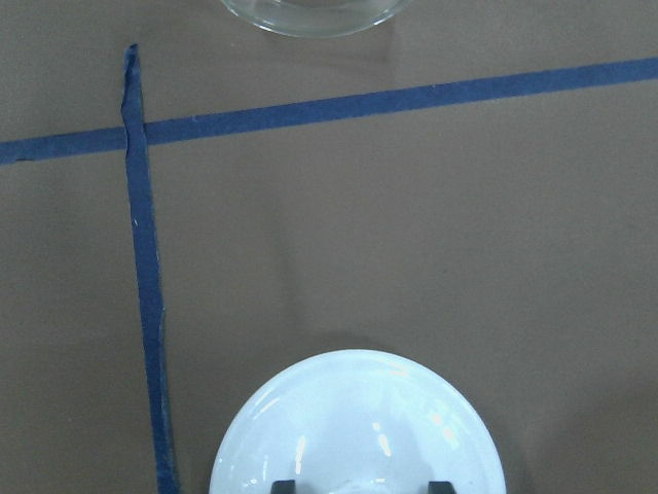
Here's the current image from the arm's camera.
Q: Tell me the distance from the camera to pixel x=299, y=101. Use inches.
A: 8.0
Q: Pixel x=5, y=470 and pixel x=485, y=61: distance in inches?
A: 10.1
Q: Give me the range from the camera to pixel x=257, y=396. Use inches.
A: 7.2
Q: I'd like the distance from the camera to pixel x=590, y=472. Use inches.
A: 7.4
Q: How far does pixel x=485, y=61 lie from the point of view of this shot in inches?
A: 8.1
Q: Find the depth of pixel x=207, y=277. Use inches.
A: 7.6
Q: Say the depth of pixel x=5, y=470. Use inches.
A: 7.3
Q: What depth does the camera see pixel x=67, y=68 at in inches?
A: 7.9
